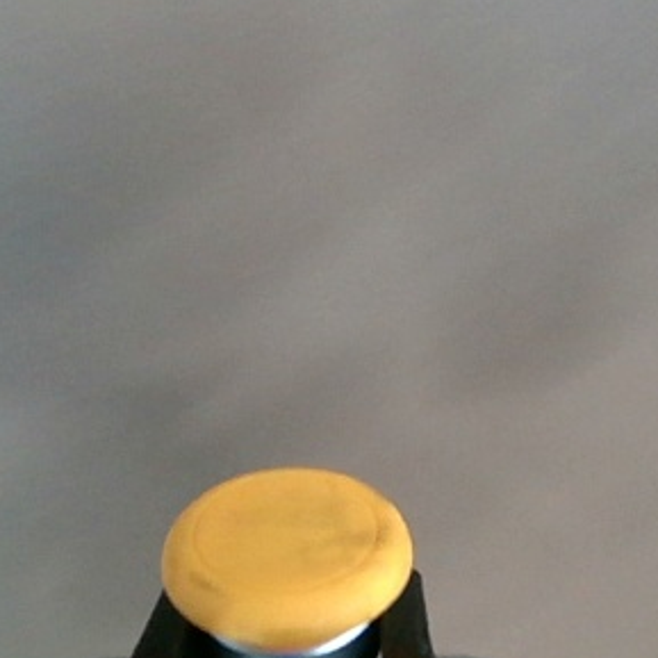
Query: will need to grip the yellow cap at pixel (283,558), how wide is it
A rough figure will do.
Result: ~4 cm
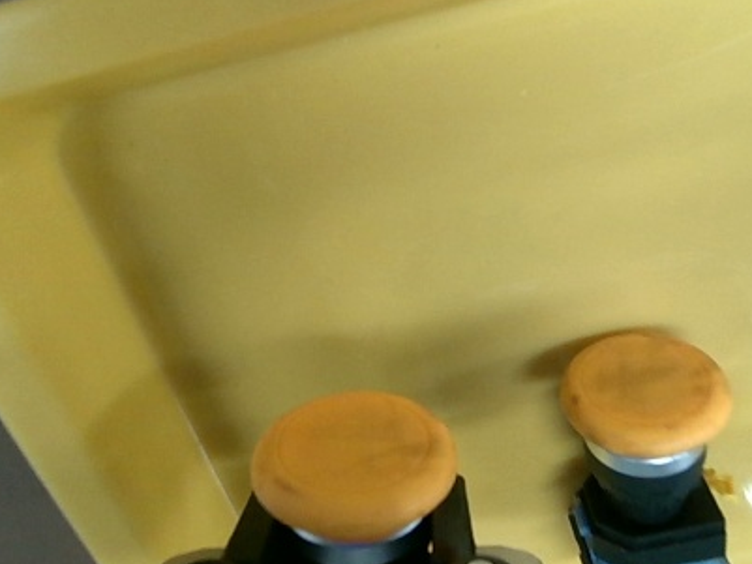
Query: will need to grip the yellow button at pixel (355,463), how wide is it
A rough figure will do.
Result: ~4 cm
